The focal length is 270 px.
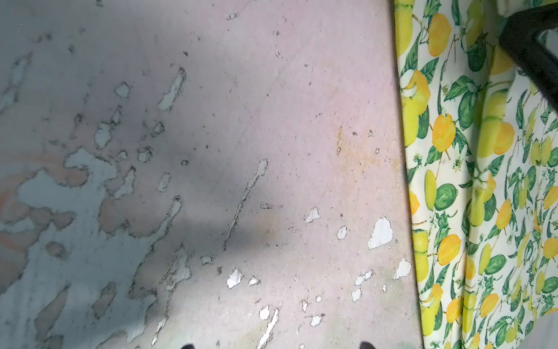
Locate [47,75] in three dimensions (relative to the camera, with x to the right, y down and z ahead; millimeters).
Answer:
(-70, -28, 82)

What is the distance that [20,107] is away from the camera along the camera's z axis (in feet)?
0.26

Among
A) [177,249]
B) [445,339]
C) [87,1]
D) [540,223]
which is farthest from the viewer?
[540,223]

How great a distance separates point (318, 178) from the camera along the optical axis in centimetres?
13.4

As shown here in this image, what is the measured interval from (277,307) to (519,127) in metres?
0.20

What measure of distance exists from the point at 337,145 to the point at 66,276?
122mm

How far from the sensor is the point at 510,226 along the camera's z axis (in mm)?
211

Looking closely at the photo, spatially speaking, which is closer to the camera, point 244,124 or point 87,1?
point 87,1

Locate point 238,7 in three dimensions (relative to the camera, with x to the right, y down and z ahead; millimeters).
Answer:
(-16, -60, 107)

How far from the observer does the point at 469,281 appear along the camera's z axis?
0.20 m

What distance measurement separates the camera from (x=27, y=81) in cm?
8.0

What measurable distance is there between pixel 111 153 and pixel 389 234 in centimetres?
15.3

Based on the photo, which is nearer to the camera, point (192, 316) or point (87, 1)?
point (87, 1)

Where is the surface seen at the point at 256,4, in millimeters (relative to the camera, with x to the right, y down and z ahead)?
(-9, -63, 110)

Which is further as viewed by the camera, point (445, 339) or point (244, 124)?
point (445, 339)

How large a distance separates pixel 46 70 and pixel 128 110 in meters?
0.02

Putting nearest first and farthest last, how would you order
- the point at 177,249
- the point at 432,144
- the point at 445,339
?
the point at 177,249 < the point at 432,144 < the point at 445,339

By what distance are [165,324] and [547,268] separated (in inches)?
14.63

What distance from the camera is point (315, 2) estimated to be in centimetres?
12.2

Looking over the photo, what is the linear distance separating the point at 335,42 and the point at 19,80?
4.67 inches

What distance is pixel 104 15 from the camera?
3.43 inches

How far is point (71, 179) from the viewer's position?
0.286ft

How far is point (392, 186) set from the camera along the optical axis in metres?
0.16
